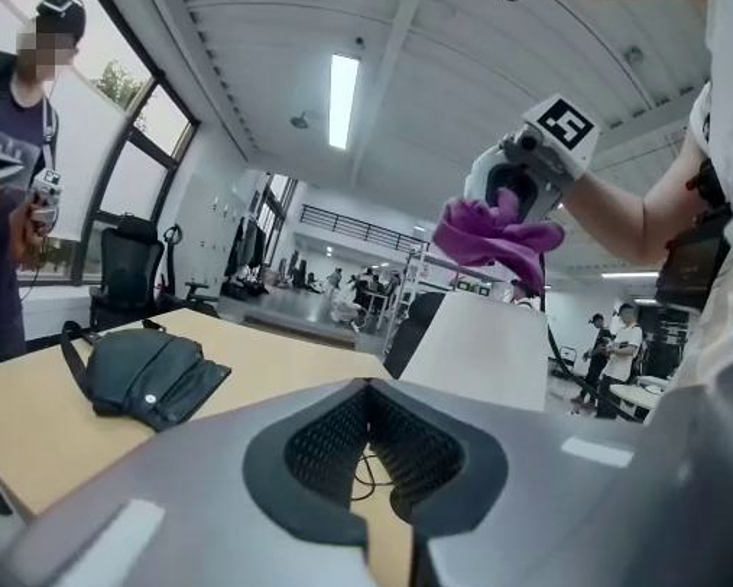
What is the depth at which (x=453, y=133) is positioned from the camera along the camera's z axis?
1.859m

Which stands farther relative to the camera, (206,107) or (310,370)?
(206,107)

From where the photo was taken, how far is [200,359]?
0.504 m

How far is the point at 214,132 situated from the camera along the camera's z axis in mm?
1975

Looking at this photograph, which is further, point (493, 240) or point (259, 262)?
point (259, 262)

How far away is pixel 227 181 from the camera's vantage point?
8.934 ft

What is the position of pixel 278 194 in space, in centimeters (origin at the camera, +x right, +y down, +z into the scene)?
(-203.7, -225.8, 448.9)

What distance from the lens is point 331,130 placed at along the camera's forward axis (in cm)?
180.3

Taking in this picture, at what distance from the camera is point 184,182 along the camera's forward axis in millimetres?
1910

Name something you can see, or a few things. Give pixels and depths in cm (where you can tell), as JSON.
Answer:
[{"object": "office chair", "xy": [126, 279]}, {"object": "shade", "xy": [482, 353], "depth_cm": 21.6}, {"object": "cloth", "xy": [496, 233], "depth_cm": 16.9}]

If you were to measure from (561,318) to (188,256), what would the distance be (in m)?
6.644

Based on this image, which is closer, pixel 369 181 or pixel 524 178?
pixel 524 178

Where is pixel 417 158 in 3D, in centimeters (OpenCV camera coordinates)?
(66.8, -174.7, 248.2)

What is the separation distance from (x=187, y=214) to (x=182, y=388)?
2525mm

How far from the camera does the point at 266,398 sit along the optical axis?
1.661 ft

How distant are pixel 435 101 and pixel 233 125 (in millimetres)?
2581

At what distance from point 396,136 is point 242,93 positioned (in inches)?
75.84

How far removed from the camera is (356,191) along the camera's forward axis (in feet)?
11.522
